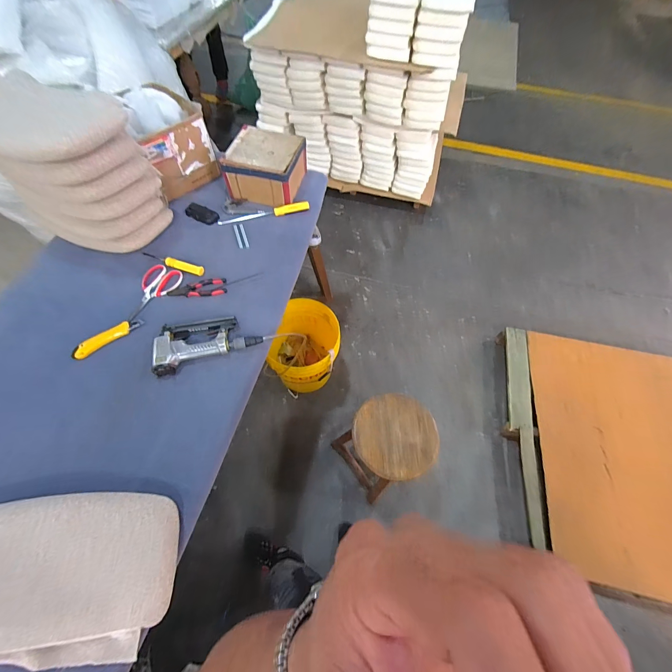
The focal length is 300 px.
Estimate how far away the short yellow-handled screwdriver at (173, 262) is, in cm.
88.5
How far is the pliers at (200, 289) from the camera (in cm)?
84.5
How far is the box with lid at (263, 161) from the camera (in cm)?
101.7
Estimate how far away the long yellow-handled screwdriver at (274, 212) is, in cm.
98.3
